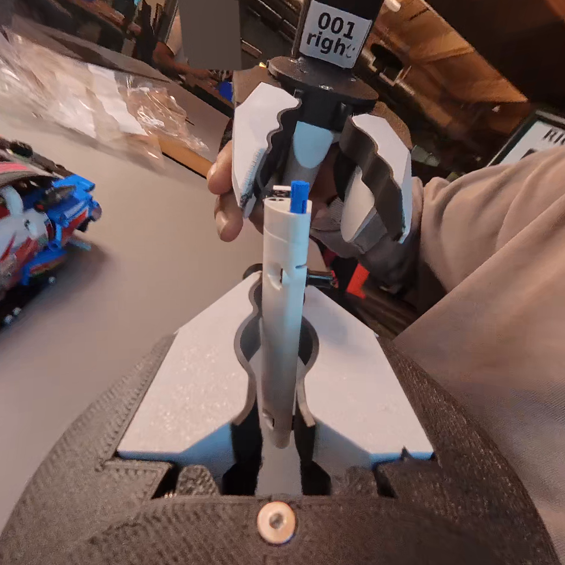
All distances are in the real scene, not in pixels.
<question>Straight-line distance, point <466, 394> to point <535, 306>?</question>
<answer>roughly 3.3 in</answer>
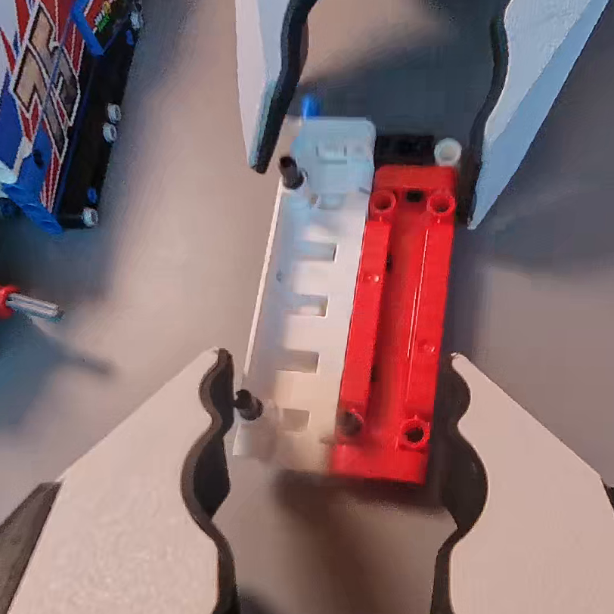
<question>Straight-line distance, point <483, 336> to point <550, 306>?</question>
<answer>roughly 0.8 in</answer>
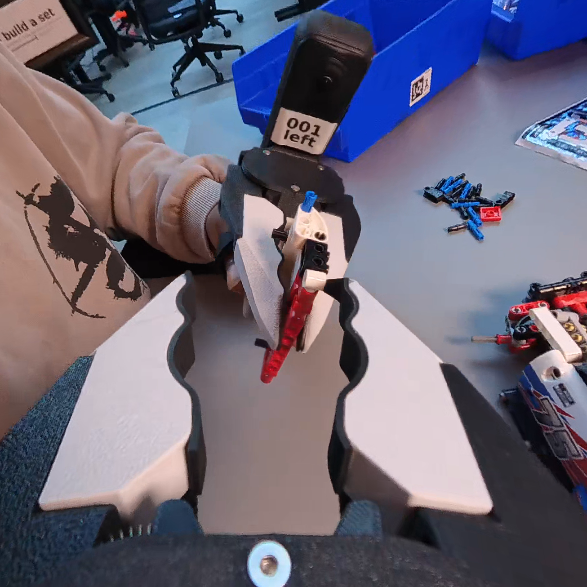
<question>Straight-line distance, point <570, 150> to point <286, 126>?</question>
<answer>roughly 11.9 in</answer>
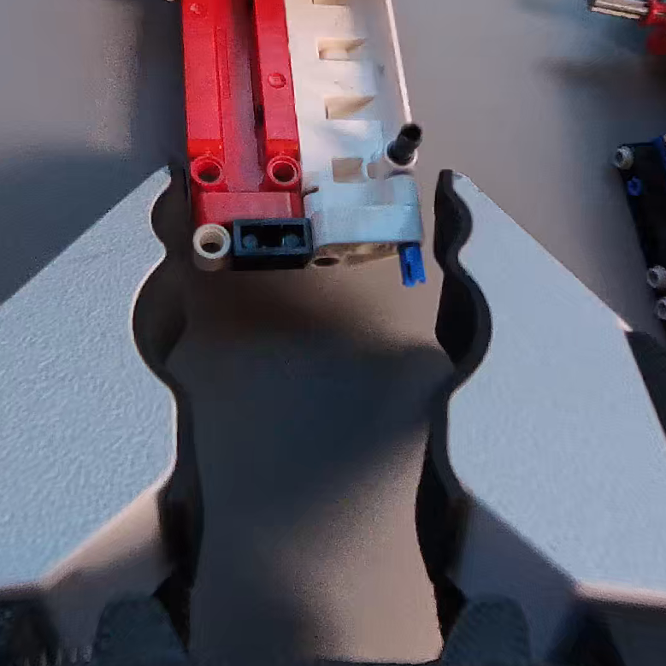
<question>Straight-line distance, point <315, 345> to point <154, 384>?</question>
<answer>roughly 2.9 in</answer>
